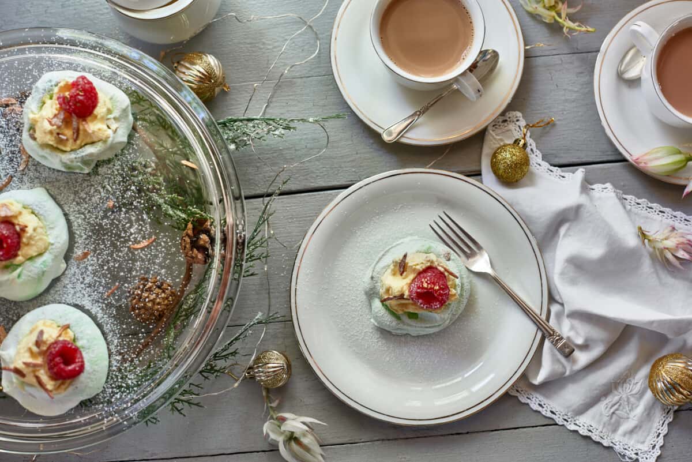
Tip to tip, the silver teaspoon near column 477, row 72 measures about 104 millimetres.
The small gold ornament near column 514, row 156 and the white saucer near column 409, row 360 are 169 millimetres apart.
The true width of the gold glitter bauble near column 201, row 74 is 29 millimetres.
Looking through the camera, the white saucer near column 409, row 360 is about 589 millimetres away.
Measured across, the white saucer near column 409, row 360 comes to 191 millimetres.
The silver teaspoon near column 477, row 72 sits 569 millimetres from the camera.
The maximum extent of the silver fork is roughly 141 millimetres.
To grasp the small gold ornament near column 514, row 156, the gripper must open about 25 millimetres.
